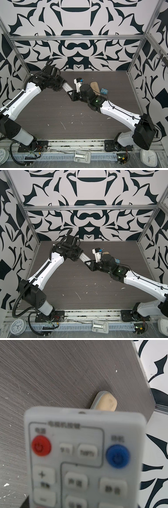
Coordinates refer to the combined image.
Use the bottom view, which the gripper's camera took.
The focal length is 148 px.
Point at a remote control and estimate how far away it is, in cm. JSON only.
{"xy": [83, 482], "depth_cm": 6.5}
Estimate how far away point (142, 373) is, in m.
0.593
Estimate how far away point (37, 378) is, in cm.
31.4
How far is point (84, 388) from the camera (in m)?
0.409
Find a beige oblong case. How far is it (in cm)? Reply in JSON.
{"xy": [106, 403], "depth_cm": 42.1}
